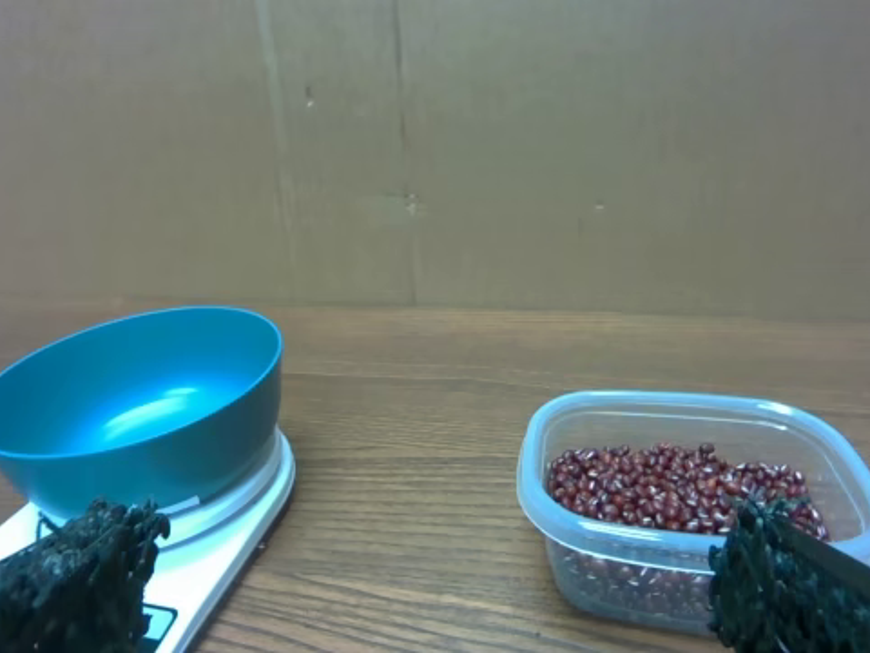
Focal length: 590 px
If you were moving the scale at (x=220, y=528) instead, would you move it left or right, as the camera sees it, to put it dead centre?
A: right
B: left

A: right

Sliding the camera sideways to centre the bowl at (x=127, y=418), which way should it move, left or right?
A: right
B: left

B: left

